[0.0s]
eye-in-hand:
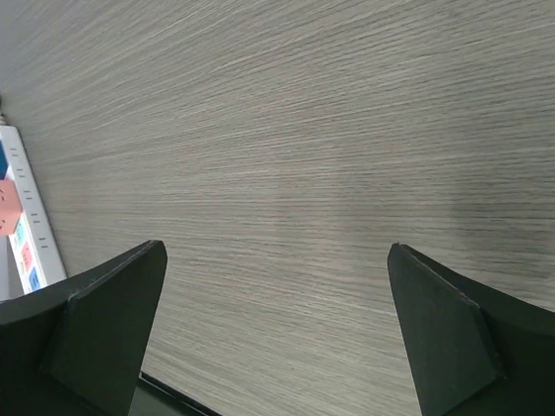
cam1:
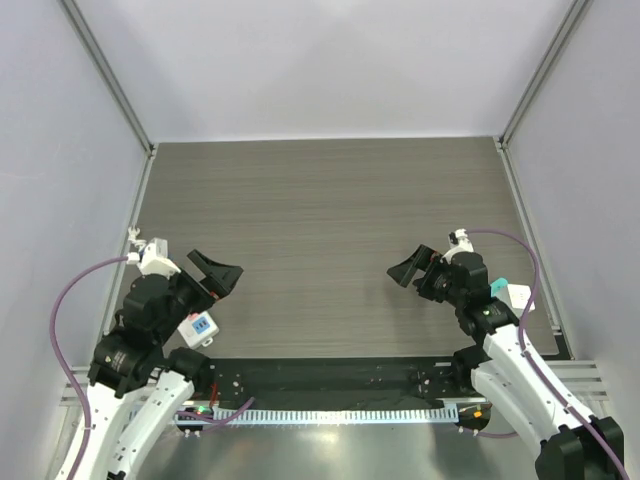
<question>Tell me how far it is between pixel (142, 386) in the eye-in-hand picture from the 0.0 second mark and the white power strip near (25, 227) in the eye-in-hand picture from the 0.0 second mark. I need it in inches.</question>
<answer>That's roughly 11.5 in.</answer>
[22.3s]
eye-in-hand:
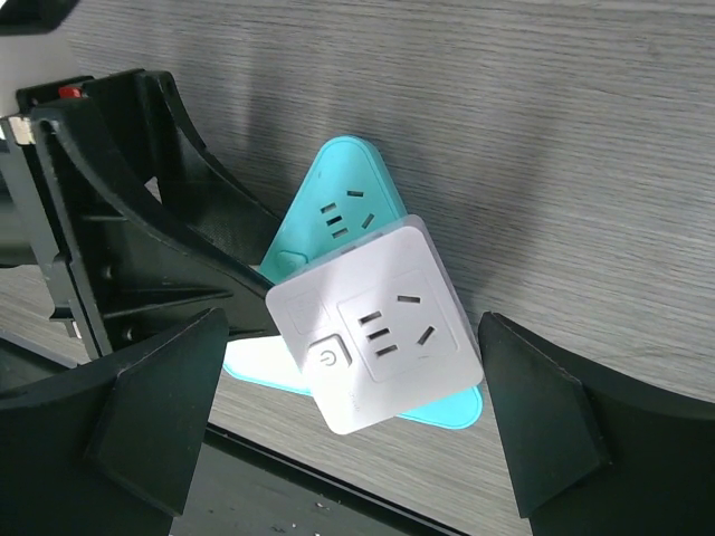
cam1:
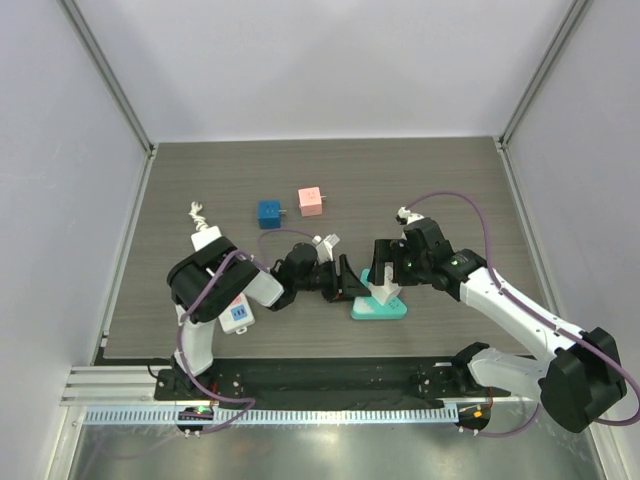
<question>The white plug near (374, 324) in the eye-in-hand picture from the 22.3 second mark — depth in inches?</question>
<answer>The white plug near (374, 324) in the eye-in-hand picture from the 22.3 second mark sits about 5.8 in away.</answer>
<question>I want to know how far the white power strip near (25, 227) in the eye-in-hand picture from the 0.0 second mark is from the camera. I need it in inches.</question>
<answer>Depth: 20.9 in.</answer>
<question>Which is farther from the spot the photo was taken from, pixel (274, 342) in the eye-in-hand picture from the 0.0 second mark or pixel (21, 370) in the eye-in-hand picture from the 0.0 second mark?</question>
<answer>Pixel (274, 342) in the eye-in-hand picture from the 0.0 second mark lies farther out.</answer>
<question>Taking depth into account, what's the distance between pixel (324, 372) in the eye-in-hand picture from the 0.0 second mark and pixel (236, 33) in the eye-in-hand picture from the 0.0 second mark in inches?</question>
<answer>Estimated: 9.6 in.</answer>
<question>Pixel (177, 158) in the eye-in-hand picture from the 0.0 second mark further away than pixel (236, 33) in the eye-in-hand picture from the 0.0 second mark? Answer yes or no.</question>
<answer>yes</answer>
